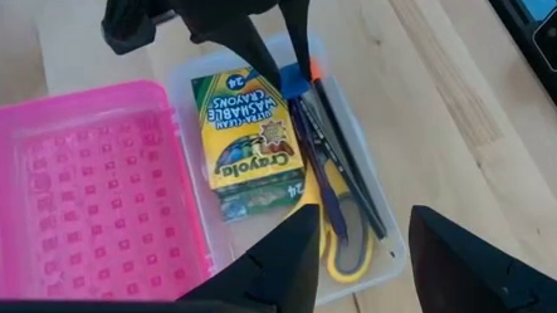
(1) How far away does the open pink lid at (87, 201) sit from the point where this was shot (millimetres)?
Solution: Its depth is about 342 mm.
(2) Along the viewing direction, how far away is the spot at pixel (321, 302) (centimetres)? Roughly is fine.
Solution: 30 cm or so.
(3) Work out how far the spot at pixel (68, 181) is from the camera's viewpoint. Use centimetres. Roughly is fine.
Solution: Somewhere near 35 cm.
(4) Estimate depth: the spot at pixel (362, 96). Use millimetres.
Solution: 362 mm or so.
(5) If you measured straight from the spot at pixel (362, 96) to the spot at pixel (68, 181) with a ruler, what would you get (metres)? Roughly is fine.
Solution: About 0.26 m apart.
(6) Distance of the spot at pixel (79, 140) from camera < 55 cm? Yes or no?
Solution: Yes
